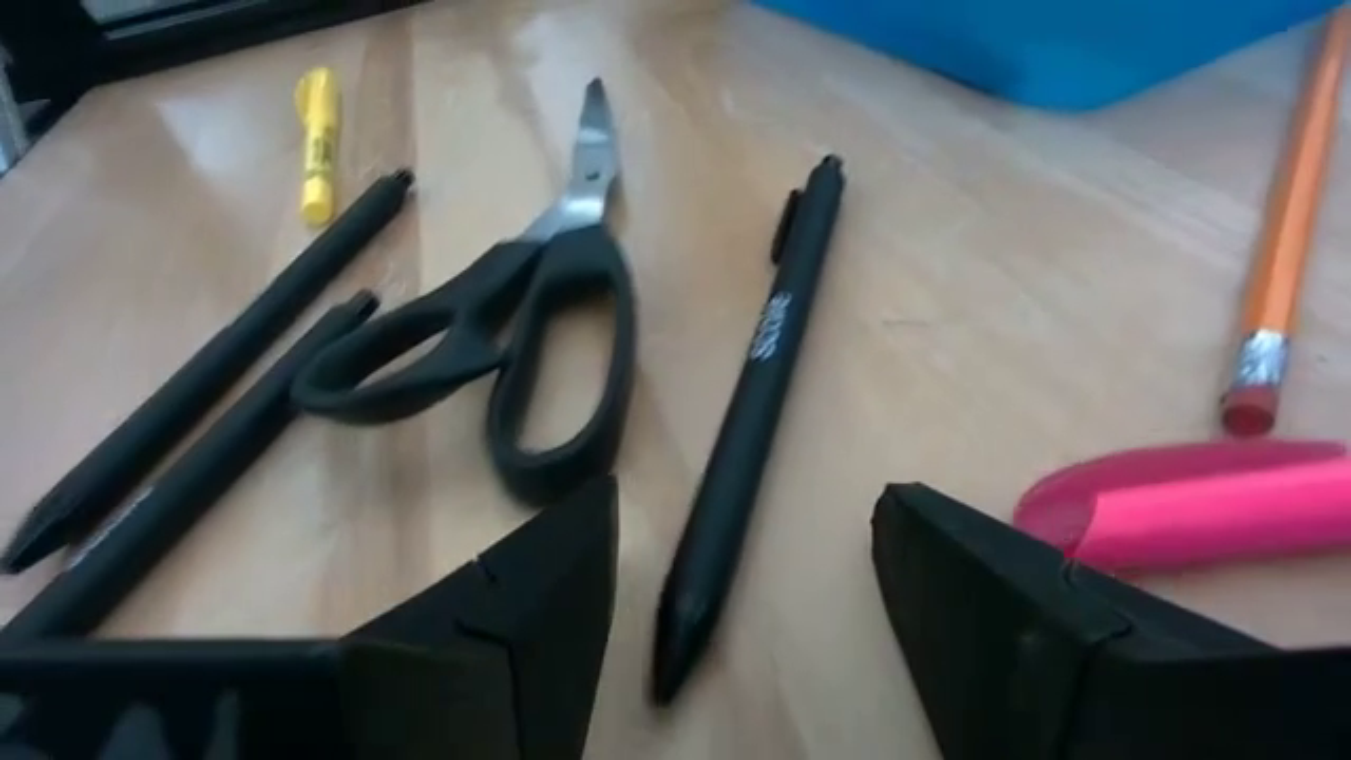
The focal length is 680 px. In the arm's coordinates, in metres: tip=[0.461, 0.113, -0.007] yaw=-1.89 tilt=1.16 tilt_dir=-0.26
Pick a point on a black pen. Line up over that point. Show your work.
Black pen: pixel (752, 402)
Where the gripper would land: (747, 498)
Offset right in the image: about 0.002 m
Offset up in the image: about 0.017 m
Image right, in the arm's axes = (cos(yaw), sin(yaw)) = (cos(-1.89), sin(-1.89)) = (-0.314, -0.949)
Image up, in the arm's axes = (-sin(yaw), cos(yaw)) = (0.949, -0.314)
Move = offset right * image right + offset up * image up = 0.002 * (-0.314, -0.949) + 0.017 * (0.949, -0.314) = (0.016, -0.007) m
New position = tip + move = (0.461, 0.113) + (0.016, -0.007) = (0.477, 0.106) m
Length of the move = sqrt(0.016^2 + (-0.007)^2) = 0.017 m
Already lined up (within 0.02 m)? 0.017 < 0.02, so yes
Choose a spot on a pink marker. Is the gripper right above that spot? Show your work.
Pink marker: pixel (1183, 507)
Where the gripper would land: (747, 498)
Offset right in the image: about 0.059 m
Offset up in the image: about -0.010 m
Image right, in the arm's axes = (cos(yaw), sin(yaw)) = (cos(-1.89), sin(-1.89)) = (-0.314, -0.949)
Image up, in the arm's axes = (-sin(yaw), cos(yaw)) = (0.949, -0.314)
Move = offset right * image right + offset up * image up = 0.059 * (-0.314, -0.949) + (-0.010) * (0.949, -0.314) = (-0.028, -0.053) m
New position = tip + move = (0.461, 0.113) + (-0.028, -0.053) = (0.433, 0.060) m
Length of the move = sqrt((-0.028)^2 + (-0.053)^2) = 0.060 m
Lined up (within 0.02 m)? 0.060 >= 0.02, so no
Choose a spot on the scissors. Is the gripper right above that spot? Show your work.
Scissors: pixel (528, 336)
Where the gripper would land: (747, 498)
Offset right in the image: about -0.042 m
Offset up in the image: about 0.041 m
Image right, in the arm's axes = (cos(yaw), sin(yaw)) = (cos(-1.89), sin(-1.89)) = (-0.314, -0.949)
Image up, in the arm's axes = (-sin(yaw), cos(yaw)) = (0.949, -0.314)
Move = offset right * image right + offset up * image up = -0.042 * (-0.314, -0.949) + 0.041 * (0.949, -0.314) = (0.052, 0.027) m
New position = tip + move = (0.461, 0.113) + (0.052, 0.027) = (0.513, 0.140) m
Length of the move = sqrt(0.052^2 + 0.027^2) = 0.059 m
Lined up (within 0.02 m)? 0.059 >= 0.02, so no
